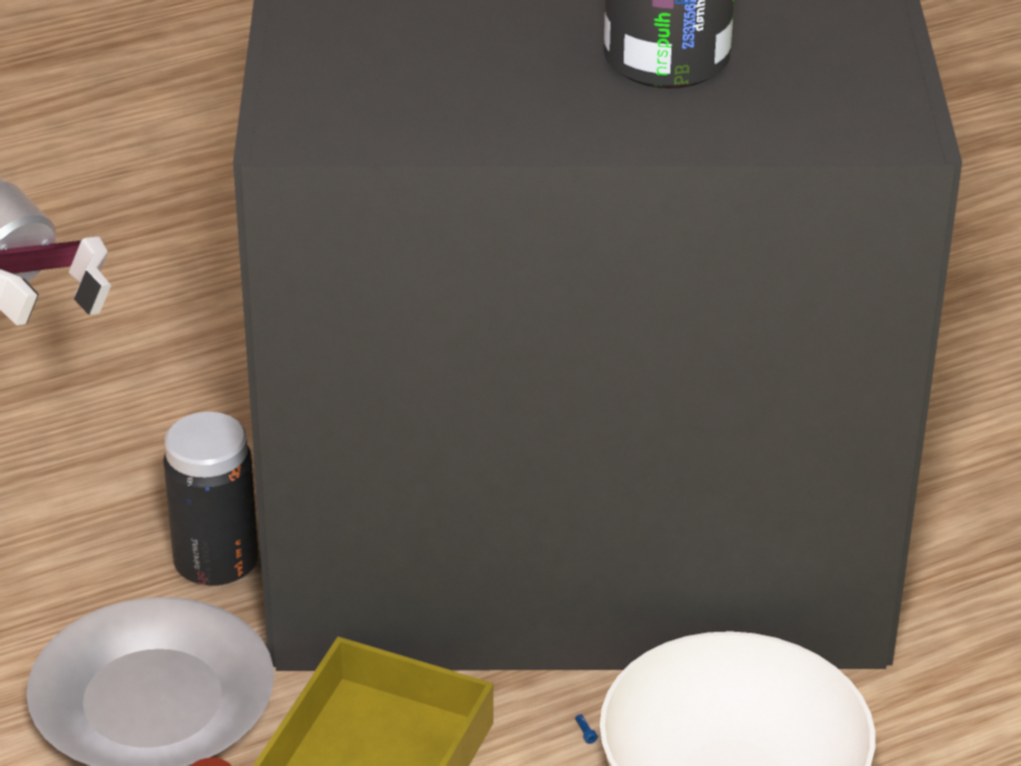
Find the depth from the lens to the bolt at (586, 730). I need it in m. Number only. 1.71
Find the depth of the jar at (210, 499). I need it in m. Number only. 1.77
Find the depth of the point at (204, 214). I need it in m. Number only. 2.18
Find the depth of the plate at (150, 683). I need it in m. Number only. 1.75
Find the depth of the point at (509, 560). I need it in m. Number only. 1.70
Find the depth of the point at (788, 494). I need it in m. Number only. 1.67
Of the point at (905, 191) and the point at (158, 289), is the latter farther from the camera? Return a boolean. True
